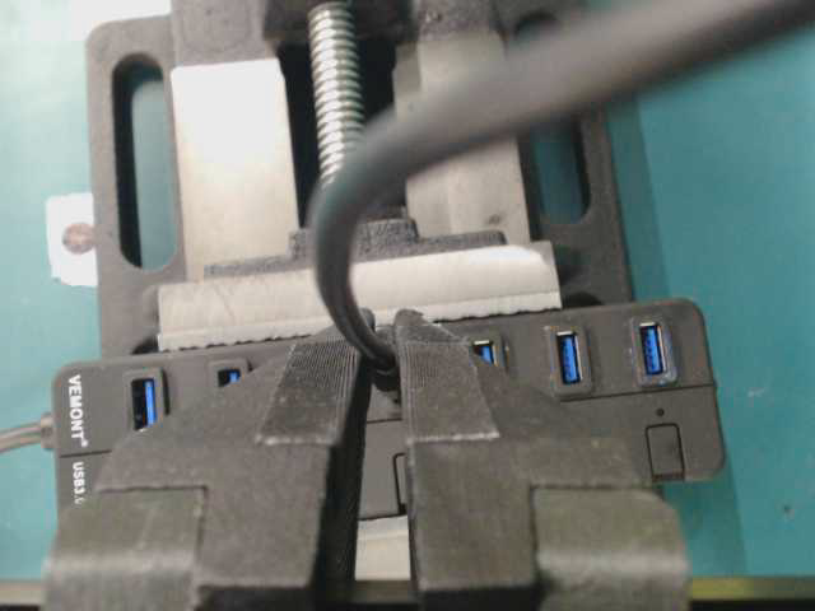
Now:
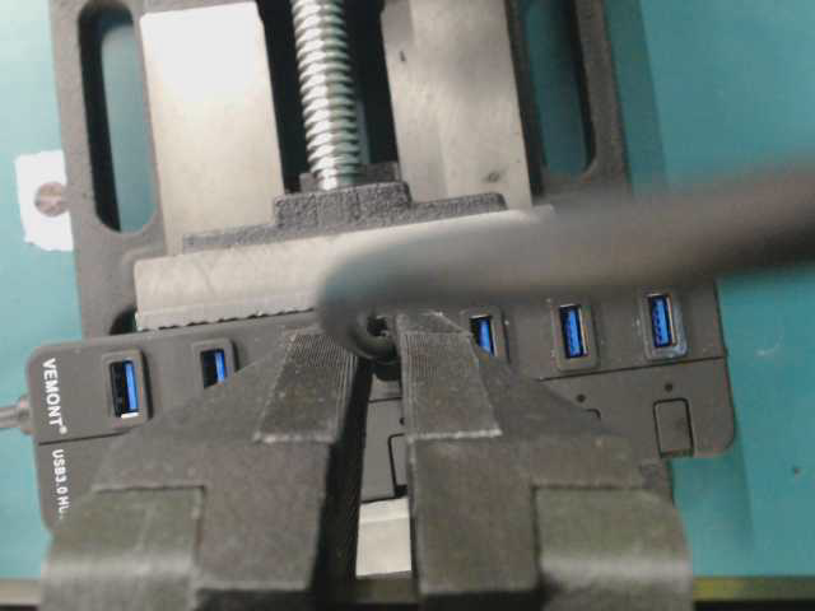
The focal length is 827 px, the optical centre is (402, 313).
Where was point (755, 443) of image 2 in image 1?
[746, 482]
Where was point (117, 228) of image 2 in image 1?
[140, 265]
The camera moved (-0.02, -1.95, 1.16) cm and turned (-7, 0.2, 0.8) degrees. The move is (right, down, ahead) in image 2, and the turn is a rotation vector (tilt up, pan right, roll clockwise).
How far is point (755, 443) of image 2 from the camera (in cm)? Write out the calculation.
Same point in image 1: (746, 482)
Lens distortion: small
Without the rotation = (746, 482) rotated by (7, -0.2, -0.8) degrees = (738, 374)
Disparity in y = 374 - 443 = -69 px
Pixels from centre = 374 - 313 = 61 px
Depth = (focal length · move down - pixels from centre · move ahead) / disparity = (827 · (-1.95) - 61 · 1.16) / (-69) = (-1612.65 - 70.76) / (-69) = -1683.41 / (-69) = 24.4 cm
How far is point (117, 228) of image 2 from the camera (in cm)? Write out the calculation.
Same point in image 1: (140, 265)
Lens distortion: small
Without the rotation = (140, 265) rotated by (7, -0.2, -0.8) degrees = (132, 166)
Disparity in y = 166 - 228 = -62 px
Pixels from centre = 166 - 313 = -147 px
Depth = (focal length · move down - pixels from centre · move ahead) / disparity = (827 · (-1.95) - (-147) · 1.16) / (-62) = (-1612.65 - (-170.52)) / (-62) = -1442.13 / (-62) = 23.3 cm
